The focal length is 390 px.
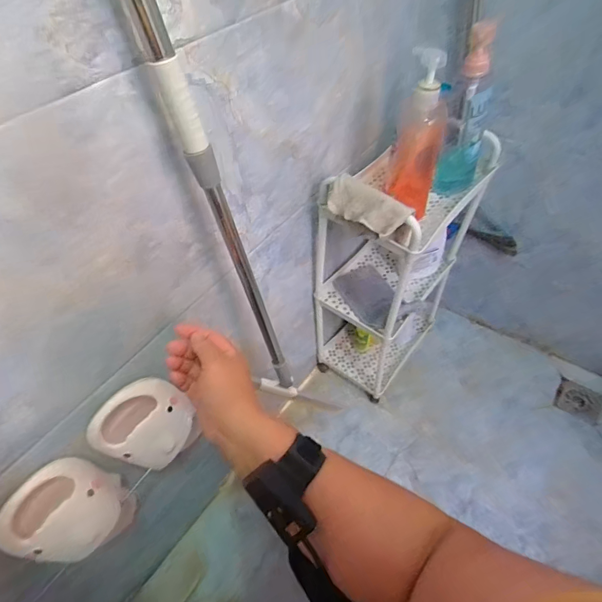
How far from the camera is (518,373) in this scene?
1085mm

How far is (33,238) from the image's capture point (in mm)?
351

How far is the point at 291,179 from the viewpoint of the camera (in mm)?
646

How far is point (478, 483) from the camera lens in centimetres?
89.7

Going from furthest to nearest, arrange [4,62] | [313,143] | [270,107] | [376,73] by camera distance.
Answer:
[376,73] > [313,143] > [270,107] > [4,62]

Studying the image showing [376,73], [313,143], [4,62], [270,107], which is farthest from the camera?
[376,73]

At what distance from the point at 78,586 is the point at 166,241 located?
0.59 m

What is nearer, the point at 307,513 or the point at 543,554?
the point at 307,513

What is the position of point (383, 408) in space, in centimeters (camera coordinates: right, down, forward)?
(21.9, 28.2, 102.7)

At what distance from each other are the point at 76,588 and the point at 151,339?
0.45 meters

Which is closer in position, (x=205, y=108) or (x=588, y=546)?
(x=205, y=108)

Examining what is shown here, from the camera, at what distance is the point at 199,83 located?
0.43 meters

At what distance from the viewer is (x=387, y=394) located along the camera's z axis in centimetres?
107.1

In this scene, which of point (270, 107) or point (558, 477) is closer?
point (270, 107)

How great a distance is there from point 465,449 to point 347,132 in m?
0.77

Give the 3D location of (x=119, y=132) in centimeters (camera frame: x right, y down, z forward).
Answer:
(-17.5, -16.3, 37.7)

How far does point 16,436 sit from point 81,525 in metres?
0.14

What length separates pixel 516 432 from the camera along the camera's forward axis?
0.96 meters

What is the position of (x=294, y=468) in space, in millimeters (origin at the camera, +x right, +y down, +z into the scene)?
(-6, 157, 364)

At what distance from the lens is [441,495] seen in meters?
0.91

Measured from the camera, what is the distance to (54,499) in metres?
0.46

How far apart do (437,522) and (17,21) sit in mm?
526

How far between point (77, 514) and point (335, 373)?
729mm
